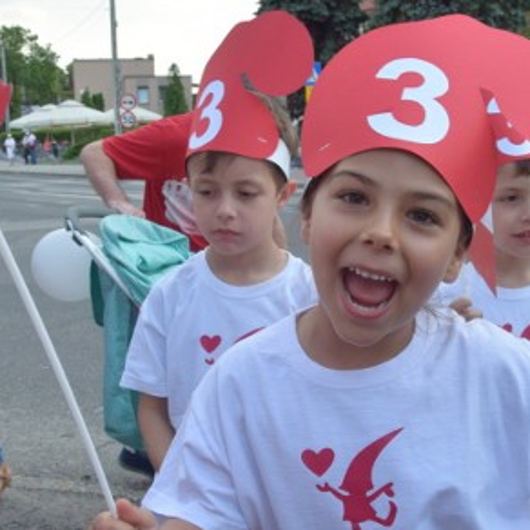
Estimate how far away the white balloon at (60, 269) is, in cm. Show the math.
Endpoints: (63, 227), (63, 301)
Real span ≈ 24.2 cm
Apparent span = 301 − 227 = 74 px
Focal length ≈ 960 px
Distance = focal length × real span / apparent span = 960 × 24.2 / 74 = 313.9 cm
